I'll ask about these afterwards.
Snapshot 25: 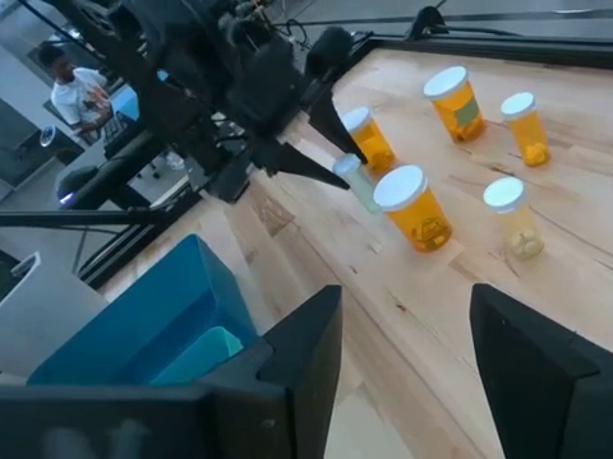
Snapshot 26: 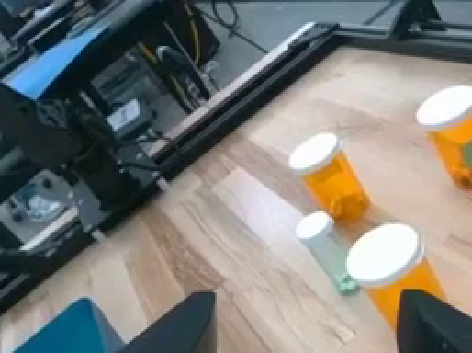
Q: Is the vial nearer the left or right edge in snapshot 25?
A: Right
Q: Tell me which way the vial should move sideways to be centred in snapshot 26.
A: Left
